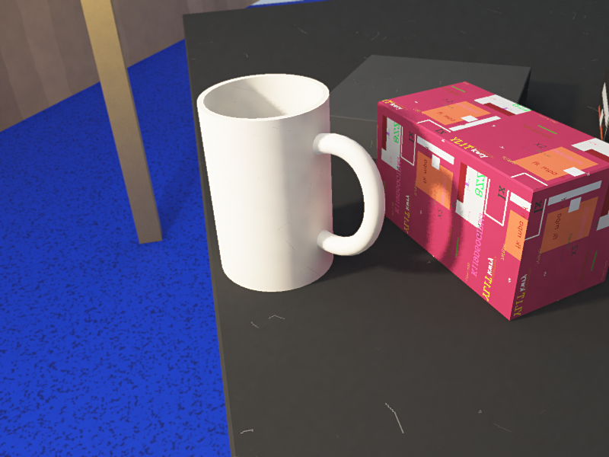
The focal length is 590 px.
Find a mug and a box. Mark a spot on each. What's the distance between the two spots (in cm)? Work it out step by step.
Mug: at (280, 180), depth ≈ 28.4 cm
Box: at (496, 193), depth ≈ 27.4 cm
Difference in the image plane ≈ 10.1 cm
Depth difference = 28.4 − 27.4 = 1.0 cm
Straight-line distance = √(difference in the image plane² + depth difference²) = √(10.1² + 1.0²) = 10.1 cm
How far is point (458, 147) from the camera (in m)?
0.29
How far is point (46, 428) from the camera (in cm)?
124.3
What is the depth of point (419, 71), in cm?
52.0
